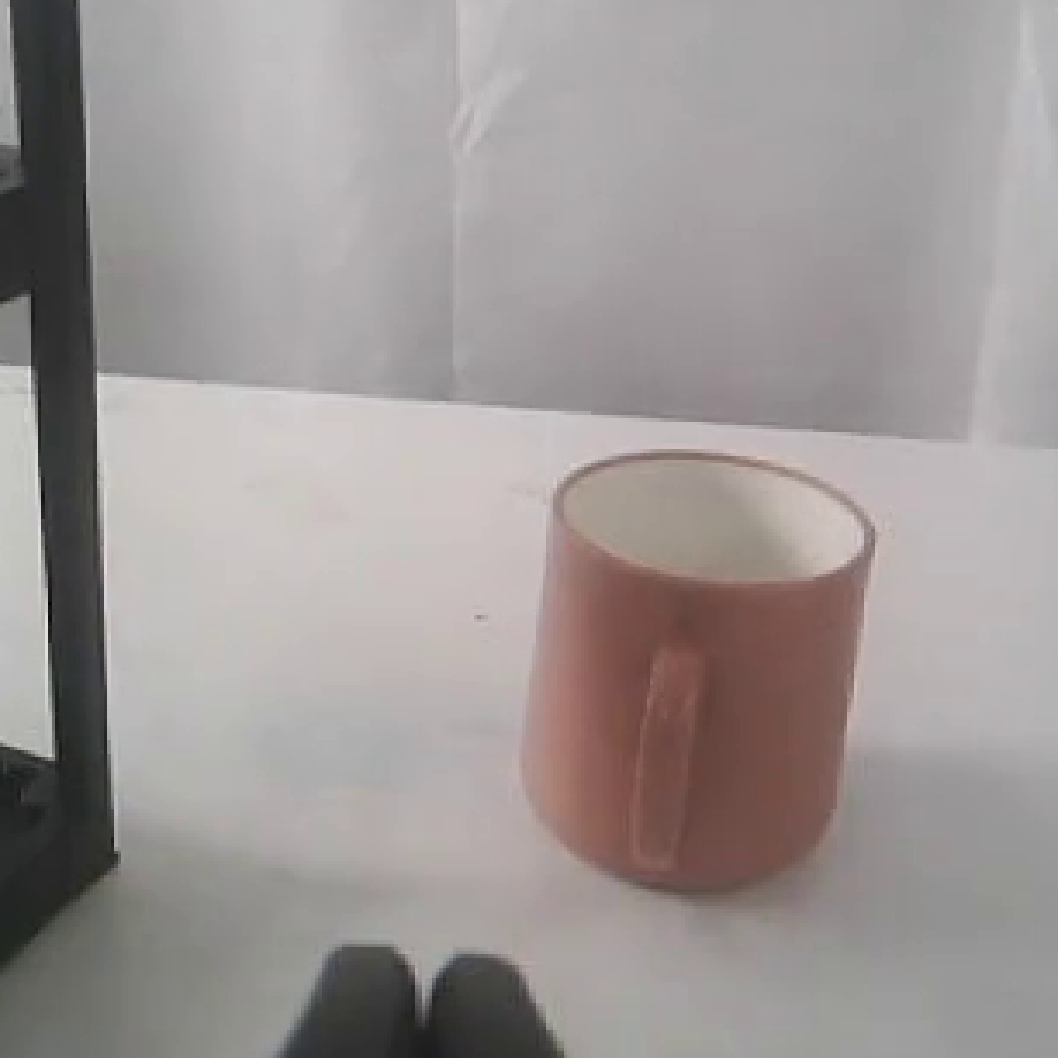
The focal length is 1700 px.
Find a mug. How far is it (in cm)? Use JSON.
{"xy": [644, 700], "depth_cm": 40.8}
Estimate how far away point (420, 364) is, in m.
0.829
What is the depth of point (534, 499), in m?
0.657
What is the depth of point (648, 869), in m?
0.434
